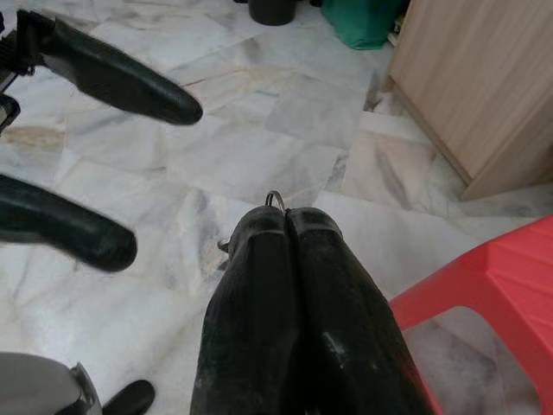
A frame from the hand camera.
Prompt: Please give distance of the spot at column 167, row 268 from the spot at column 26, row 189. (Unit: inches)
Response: 32.9

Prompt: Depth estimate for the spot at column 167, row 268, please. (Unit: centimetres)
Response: 91.4

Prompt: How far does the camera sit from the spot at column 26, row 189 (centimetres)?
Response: 12.2

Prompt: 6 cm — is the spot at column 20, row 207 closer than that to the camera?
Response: No.

